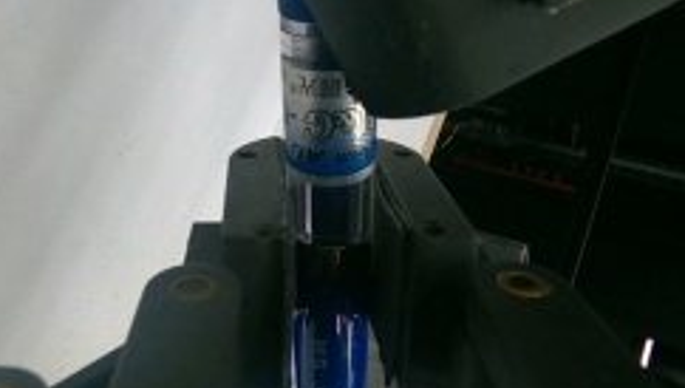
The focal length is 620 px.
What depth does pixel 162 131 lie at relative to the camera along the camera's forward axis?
18.8cm

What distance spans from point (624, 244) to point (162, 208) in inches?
76.78

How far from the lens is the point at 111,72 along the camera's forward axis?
0.161 m

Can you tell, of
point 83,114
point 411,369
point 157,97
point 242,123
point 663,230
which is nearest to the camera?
point 411,369

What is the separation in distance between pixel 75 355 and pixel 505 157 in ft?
6.099

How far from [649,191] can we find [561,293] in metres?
2.154

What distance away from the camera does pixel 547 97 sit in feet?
5.361

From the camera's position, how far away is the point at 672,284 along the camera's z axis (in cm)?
186.3

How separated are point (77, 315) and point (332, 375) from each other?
0.118 metres

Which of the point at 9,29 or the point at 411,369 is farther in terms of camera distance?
the point at 9,29

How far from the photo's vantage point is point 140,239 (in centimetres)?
19.4

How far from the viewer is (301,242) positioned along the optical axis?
0.085 metres

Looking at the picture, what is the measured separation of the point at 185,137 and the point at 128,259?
44 millimetres

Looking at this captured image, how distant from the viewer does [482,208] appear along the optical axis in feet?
6.168

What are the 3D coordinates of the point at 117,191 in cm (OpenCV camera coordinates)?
(-6.7, -0.1, 17.7)

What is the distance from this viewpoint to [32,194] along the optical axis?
5.87 inches

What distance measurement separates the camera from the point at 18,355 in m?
0.161

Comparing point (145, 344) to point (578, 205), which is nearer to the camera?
point (145, 344)

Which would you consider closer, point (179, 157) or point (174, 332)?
point (174, 332)

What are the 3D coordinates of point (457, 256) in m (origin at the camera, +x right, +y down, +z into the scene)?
(0.013, 0.007, 0.076)

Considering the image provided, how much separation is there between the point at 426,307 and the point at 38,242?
120 mm

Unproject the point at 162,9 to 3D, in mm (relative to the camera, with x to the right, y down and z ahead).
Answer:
(-52, -54, 171)

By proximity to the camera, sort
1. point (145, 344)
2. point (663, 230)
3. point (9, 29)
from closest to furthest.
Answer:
1. point (145, 344)
2. point (9, 29)
3. point (663, 230)
